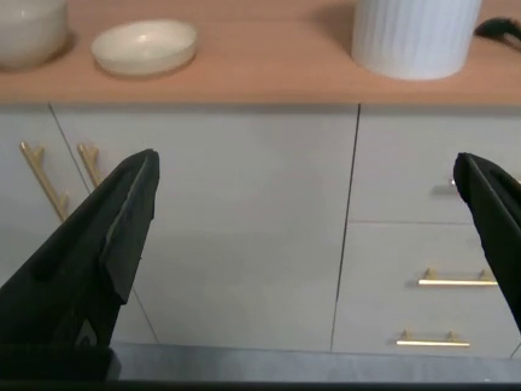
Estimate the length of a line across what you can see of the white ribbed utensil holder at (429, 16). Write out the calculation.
Real size ≈ 13.1 cm
Opposite edges: (357, 9), (476, 21)
Size in the image = sqrt((476 - 357)^2 + (21 - 9)^2) = 120 px
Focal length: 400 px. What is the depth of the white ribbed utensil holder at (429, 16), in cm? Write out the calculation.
Depth = focal length * real size / size in the image = 400 * 13.1 / 120 = 43.7 cm
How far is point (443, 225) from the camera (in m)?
0.60
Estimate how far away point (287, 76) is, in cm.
46.6
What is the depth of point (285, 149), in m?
0.51
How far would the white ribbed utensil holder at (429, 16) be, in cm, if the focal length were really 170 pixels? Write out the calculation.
Depth = focal length * real size / size in the image = 170 * 13.1 / 120 = 18.6 cm
